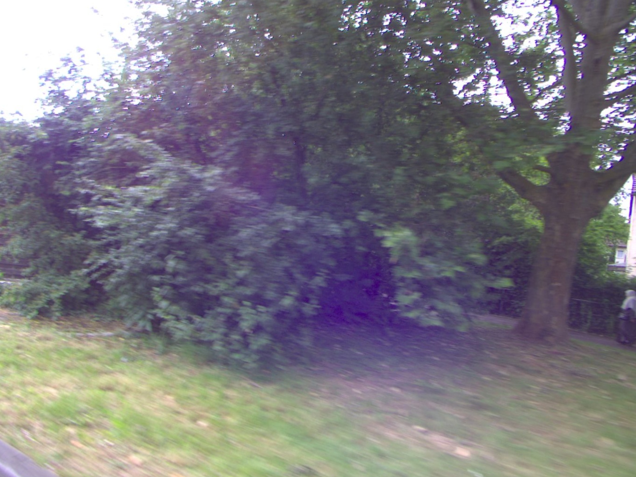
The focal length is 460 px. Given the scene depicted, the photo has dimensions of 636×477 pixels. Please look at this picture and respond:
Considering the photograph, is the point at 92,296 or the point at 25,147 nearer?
the point at 25,147

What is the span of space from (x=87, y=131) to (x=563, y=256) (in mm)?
9228

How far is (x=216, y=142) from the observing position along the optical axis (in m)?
7.93

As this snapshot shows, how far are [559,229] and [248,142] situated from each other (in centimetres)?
683

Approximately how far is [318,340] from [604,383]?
4.16 m

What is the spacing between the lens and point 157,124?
22.3 feet

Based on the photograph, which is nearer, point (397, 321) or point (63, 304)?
point (63, 304)

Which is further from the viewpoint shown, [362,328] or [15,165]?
[362,328]

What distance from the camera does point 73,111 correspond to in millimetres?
6598

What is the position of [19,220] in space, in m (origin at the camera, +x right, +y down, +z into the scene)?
(-4.35, -0.26, 6.39)

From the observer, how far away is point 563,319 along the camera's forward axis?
9955 millimetres

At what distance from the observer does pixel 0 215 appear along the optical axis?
6.05 m

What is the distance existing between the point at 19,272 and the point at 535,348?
936 cm

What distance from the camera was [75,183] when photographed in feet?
21.7

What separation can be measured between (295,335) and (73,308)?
11.2 ft

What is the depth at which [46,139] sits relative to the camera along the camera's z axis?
19.5ft

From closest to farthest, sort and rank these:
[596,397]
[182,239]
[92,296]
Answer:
[182,239], [596,397], [92,296]

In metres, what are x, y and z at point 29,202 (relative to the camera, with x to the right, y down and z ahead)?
(-4.13, -0.50, 6.28)

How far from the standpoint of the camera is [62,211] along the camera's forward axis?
296 inches

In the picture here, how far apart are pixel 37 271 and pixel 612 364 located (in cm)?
1024

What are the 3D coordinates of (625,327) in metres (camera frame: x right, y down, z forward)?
(8.68, 2.47, 13.89)

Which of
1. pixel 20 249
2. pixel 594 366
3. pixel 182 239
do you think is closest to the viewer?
pixel 182 239

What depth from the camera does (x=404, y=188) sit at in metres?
6.76
